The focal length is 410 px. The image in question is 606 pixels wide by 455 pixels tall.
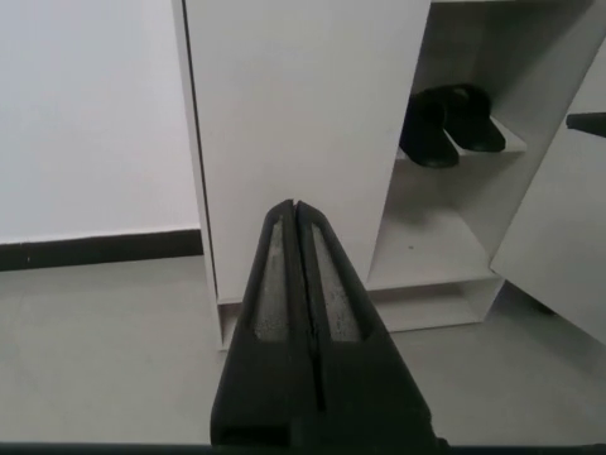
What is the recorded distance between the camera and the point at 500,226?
0.69 metres

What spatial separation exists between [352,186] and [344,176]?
21 mm

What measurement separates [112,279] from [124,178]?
203 mm

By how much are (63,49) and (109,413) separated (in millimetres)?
550

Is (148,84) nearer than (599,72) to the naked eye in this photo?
No

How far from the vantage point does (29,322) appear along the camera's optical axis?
683 mm

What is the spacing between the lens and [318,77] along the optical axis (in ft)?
1.37

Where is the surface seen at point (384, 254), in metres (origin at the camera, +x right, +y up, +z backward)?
(0.136, -0.046, -0.714)

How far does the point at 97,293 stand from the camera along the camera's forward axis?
2.419 ft

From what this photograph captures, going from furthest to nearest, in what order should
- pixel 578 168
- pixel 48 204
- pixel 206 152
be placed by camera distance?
1. pixel 48 204
2. pixel 578 168
3. pixel 206 152

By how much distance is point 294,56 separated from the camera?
15.69 inches

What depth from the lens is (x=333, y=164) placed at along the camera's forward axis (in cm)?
48.9

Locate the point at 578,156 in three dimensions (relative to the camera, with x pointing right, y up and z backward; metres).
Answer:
(0.339, 0.088, -0.540)

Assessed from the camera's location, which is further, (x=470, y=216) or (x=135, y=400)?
(x=470, y=216)

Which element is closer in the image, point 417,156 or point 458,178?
point 417,156

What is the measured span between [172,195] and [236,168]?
0.33 m

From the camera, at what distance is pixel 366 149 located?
1.601ft

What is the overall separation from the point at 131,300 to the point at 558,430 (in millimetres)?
735

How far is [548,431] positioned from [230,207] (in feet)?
1.97

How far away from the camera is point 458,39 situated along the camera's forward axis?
686mm

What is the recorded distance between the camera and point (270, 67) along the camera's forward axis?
1.309 ft

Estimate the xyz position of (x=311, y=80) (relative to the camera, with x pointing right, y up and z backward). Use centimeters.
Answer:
(0.7, 14.9, -41.8)

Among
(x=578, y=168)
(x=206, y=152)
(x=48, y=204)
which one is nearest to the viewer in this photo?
(x=206, y=152)
